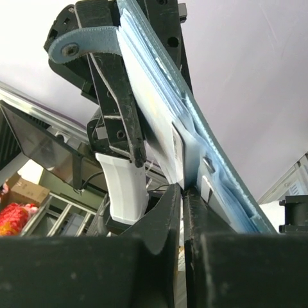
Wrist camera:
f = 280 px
How far forward along the gripper's axis does the pale credit card at (178, 150) sit relative to the gripper's fingertips, in metres? Return JSON.
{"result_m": 0.006}
How far must the arm move sideways so the gripper is aligned with the holder at (200, 137), in metres? Return JSON. Count right as positive.
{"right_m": 0.009}
From the jaws, how far left or right is the pale credit card at (178, 150), in metres? Return JSON. Use signs: + is right.
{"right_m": -0.001}
